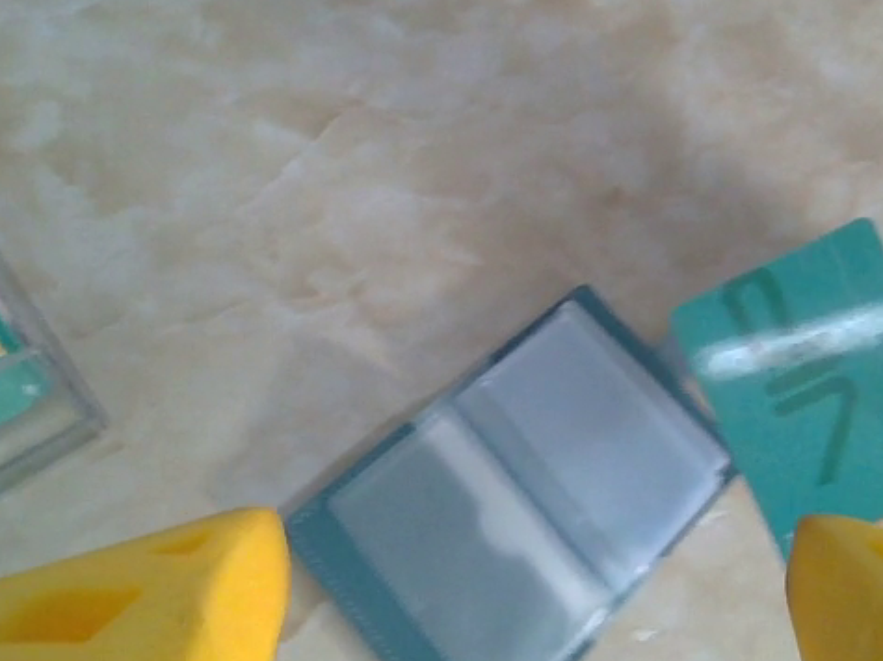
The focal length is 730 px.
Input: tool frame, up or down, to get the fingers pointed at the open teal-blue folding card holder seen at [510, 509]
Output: down
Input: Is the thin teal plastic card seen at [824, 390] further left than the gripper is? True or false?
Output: false
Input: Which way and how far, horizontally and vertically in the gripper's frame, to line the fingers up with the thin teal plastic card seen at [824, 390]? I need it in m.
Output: right: 0.069 m, then down: 0.029 m
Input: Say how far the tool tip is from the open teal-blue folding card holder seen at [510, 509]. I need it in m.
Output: approximately 0.180 m
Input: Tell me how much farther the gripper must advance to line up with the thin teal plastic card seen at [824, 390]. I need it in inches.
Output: approximately 3.1 in
